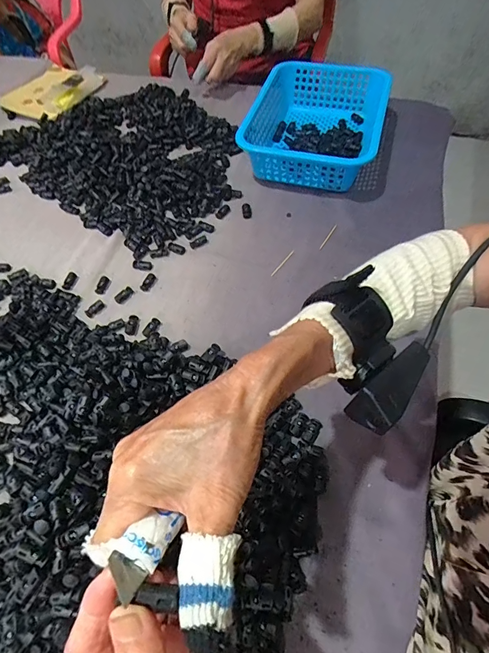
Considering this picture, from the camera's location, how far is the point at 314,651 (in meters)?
0.331

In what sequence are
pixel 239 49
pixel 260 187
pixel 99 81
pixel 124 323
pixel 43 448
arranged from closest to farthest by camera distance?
1. pixel 43 448
2. pixel 124 323
3. pixel 260 187
4. pixel 239 49
5. pixel 99 81

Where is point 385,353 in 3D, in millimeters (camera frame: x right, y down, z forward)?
(95, 18, 262)

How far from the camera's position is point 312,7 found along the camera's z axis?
0.882 meters

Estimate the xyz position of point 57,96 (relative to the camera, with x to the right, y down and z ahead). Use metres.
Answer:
(-0.396, -0.488, 0.825)

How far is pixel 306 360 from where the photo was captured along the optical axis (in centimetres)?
22.9

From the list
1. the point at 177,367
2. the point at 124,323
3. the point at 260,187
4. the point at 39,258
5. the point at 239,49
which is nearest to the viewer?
the point at 177,367

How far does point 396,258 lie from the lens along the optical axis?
11.06 inches

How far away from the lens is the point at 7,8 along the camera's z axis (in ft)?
3.466

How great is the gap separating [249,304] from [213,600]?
0.405m

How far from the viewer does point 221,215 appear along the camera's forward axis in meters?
0.636

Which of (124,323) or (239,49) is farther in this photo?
(239,49)

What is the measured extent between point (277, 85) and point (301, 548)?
2.528 feet

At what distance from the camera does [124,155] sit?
2.260 feet

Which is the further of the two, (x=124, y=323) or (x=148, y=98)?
(x=148, y=98)

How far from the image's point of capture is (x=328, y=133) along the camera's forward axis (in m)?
0.748

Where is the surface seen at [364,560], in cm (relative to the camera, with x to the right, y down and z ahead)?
(11.3, 21.9, 36.4)

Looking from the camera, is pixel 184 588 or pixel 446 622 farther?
pixel 446 622

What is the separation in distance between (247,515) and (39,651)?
0.646ft

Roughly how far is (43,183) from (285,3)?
0.655 metres

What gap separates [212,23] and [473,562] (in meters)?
1.177

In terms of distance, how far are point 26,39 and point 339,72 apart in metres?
0.920

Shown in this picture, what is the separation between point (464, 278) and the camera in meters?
0.281
